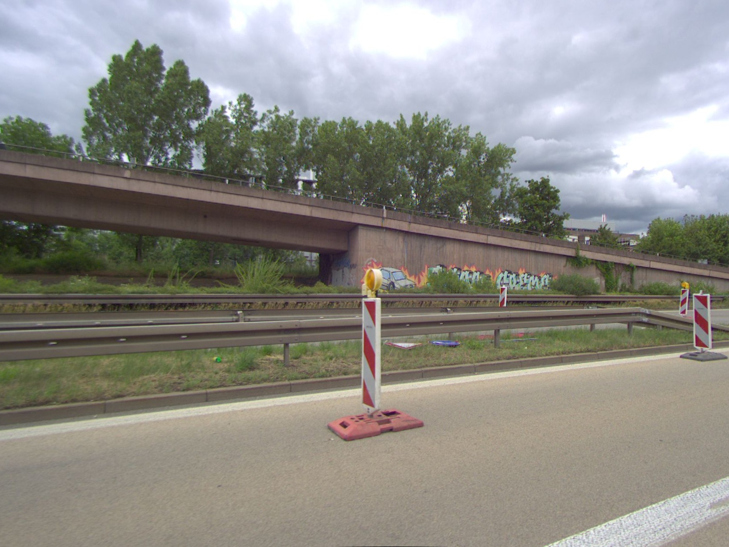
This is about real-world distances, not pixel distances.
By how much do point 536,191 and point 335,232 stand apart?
2990cm

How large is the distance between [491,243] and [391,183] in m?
13.9

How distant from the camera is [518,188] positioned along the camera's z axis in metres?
51.7

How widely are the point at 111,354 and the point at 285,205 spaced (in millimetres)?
23521

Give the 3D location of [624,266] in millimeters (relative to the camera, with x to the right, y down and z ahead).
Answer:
(25379, -604, 42106)

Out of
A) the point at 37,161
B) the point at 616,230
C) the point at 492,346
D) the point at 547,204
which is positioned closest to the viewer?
the point at 492,346

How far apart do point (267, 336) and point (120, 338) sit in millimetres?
1727

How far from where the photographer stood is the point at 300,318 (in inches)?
310

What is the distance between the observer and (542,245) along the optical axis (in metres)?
37.5

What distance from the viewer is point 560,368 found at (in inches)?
278

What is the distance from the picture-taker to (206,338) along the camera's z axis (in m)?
5.89

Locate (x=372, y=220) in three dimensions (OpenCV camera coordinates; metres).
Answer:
(0.56, -3.54, 31.51)

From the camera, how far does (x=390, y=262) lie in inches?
1277

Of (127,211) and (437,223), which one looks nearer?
(127,211)

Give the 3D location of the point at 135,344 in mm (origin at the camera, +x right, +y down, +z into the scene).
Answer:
(-2721, 820, 5544)

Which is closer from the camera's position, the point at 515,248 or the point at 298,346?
the point at 298,346

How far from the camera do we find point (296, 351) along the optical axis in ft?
23.1

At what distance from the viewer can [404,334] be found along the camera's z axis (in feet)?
28.6

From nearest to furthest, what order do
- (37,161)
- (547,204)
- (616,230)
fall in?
(37,161), (547,204), (616,230)

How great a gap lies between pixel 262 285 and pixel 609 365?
1279cm

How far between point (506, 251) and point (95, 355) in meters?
34.1

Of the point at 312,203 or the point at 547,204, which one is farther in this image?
the point at 547,204

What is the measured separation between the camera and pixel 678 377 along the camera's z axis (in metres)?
6.49
